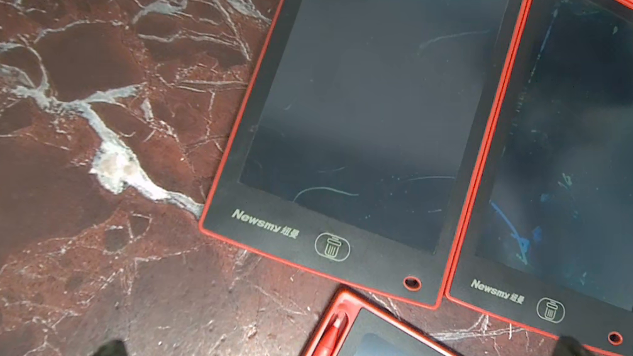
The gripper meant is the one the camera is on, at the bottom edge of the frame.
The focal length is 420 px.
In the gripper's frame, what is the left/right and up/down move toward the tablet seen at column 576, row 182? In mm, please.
153 mm right, 71 mm down.
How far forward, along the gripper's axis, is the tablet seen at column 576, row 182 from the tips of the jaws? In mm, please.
Approx. 163 mm.
